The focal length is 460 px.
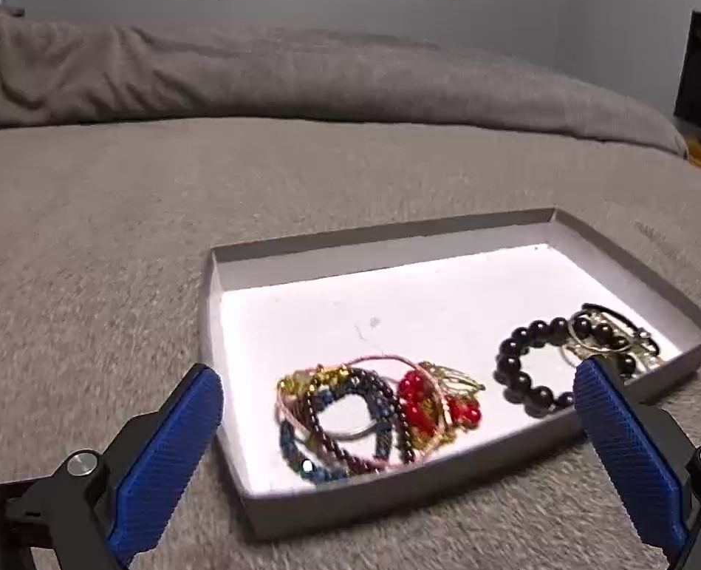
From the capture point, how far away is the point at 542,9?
6.633ft

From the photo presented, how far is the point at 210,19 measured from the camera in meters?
1.768

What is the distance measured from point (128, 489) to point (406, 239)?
29.1cm

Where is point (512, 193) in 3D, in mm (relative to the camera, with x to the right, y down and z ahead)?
(185, -104, 491)

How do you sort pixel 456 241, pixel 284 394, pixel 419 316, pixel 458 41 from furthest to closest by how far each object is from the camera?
pixel 458 41
pixel 456 241
pixel 419 316
pixel 284 394

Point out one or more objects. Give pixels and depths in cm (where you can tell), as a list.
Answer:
- black band (560, 325)
- shallow white tray (369, 243): 33.0 cm
- grey bedspread (29, 270): 30.1 cm

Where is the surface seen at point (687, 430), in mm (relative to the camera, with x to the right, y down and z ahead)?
(189, 90, 200)

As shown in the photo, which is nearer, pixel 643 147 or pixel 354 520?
pixel 354 520

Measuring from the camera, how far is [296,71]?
675 millimetres

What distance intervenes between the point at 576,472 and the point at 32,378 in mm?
297

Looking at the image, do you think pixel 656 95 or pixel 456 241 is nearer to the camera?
pixel 456 241

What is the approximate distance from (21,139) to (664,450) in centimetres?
80.1

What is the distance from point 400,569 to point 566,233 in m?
0.310

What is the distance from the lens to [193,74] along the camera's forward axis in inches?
25.34

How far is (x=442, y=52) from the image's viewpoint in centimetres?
98.6

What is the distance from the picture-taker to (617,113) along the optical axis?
781 millimetres

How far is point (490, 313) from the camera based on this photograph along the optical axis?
301 millimetres

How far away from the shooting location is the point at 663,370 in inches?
7.99
